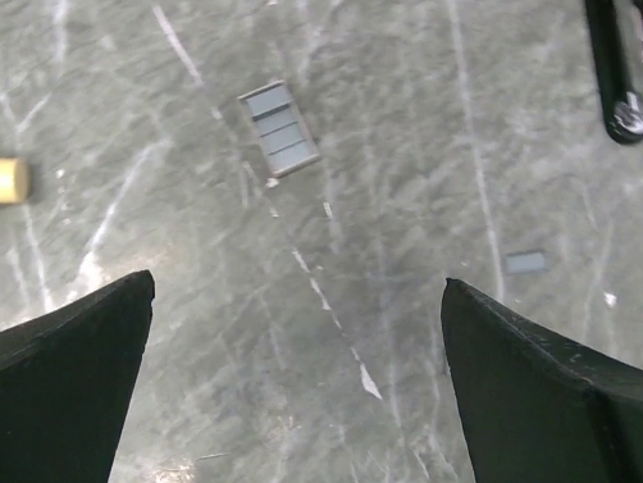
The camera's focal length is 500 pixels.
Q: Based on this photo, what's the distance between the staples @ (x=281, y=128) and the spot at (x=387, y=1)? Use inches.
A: 4.7 in
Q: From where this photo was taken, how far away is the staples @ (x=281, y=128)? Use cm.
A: 31.9 cm
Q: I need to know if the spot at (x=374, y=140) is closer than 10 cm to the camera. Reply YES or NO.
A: NO
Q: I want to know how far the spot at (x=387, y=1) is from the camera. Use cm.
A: 33.9 cm
